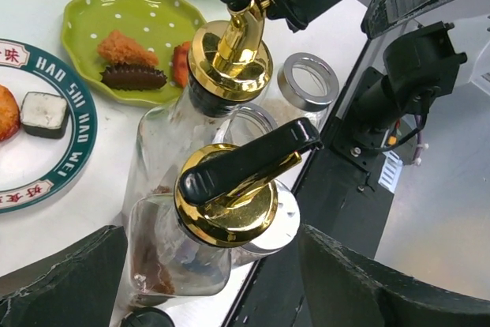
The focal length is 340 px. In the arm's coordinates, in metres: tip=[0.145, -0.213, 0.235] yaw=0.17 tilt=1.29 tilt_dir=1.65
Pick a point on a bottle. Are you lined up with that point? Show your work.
Bottle: at (192, 223)
Spot straight below the gripper: (209, 233)
Offset right in the image ≈ -0.017 m
Offset up in the image ≈ -0.008 m, ignoring height (the point only appears above the landing spot because of the viewpoint)
Image right, in the arm's axes = (cos(yaw), sin(yaw)) = (cos(0.17), sin(0.17)) = (0.986, 0.169)
Image up, in the arm's axes = (-sin(yaw), cos(yaw)) = (-0.169, 0.986)
Move = offset right * image right + offset up * image up = -0.017 * (0.986, 0.169) + (-0.008) * (-0.169, 0.986) = (-0.015, -0.011) m
New position = tip + move = (0.145, -0.213) + (-0.015, -0.011) = (0.130, -0.224) m
Length of the move = sqrt((-0.015)^2 + (-0.011)^2) = 0.019 m
Lined up (within 0.02 m)? 0.019 < 0.02, so yes
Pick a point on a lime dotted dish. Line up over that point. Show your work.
Lime dotted dish: at (160, 21)
Spot straight below the gripper: (209, 233)
Offset right in the image ≈ -0.010 m
Offset up in the image ≈ 0.349 m
Image right, in the arm's axes = (cos(yaw), sin(yaw)) = (cos(0.17), sin(0.17)) = (0.986, 0.169)
Image up, in the arm's axes = (-sin(yaw), cos(yaw)) = (-0.169, 0.986)
Move = offset right * image right + offset up * image up = -0.010 * (0.986, 0.169) + 0.349 * (-0.169, 0.986) = (-0.069, 0.342) m
New position = tip + move = (0.145, -0.213) + (-0.069, 0.342) = (0.076, 0.129) m
Length of the move = sqrt((-0.069)^2 + 0.342^2) = 0.349 m
Lined up before moving (within 0.02 m)? 0.349 >= 0.02, so no
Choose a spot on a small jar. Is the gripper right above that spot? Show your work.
Small jar: at (297, 96)
Spot straight below the gripper: (209, 233)
Offset right in the image ≈ 0.130 m
Offset up in the image ≈ 0.190 m
Image right, in the arm's axes = (cos(yaw), sin(yaw)) = (cos(0.17), sin(0.17)) = (0.986, 0.169)
Image up, in the arm's axes = (-sin(yaw), cos(yaw)) = (-0.169, 0.986)
Move = offset right * image right + offset up * image up = 0.130 * (0.986, 0.169) + 0.190 * (-0.169, 0.986) = (0.096, 0.209) m
New position = tip + move = (0.145, -0.213) + (0.096, 0.209) = (0.241, -0.004) m
Length of the move = sqrt(0.096^2 + 0.209^2) = 0.230 m
Lined up (within 0.02 m)? 0.230 >= 0.02, so no
